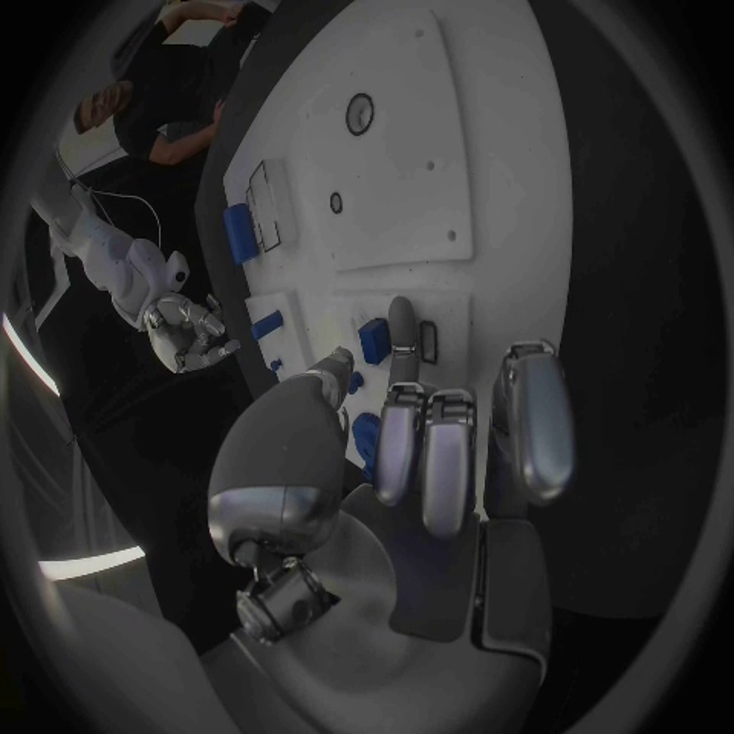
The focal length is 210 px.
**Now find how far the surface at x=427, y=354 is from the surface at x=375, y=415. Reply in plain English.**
The real-world distance between the surface at x=375, y=415 and the surface at x=427, y=354 is approximately 10.1 cm.

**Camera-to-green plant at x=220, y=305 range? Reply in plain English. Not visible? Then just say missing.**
missing

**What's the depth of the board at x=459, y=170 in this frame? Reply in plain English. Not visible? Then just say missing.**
The board at x=459, y=170 sits 7.7 cm from the camera.

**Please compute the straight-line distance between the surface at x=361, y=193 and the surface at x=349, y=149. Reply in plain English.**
The distance from the surface at x=361, y=193 to the surface at x=349, y=149 is 2.6 cm.

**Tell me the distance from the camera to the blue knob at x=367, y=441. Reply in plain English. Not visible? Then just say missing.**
Relative to the camera, the blue knob at x=367, y=441 sits at a depth of 21.2 cm.

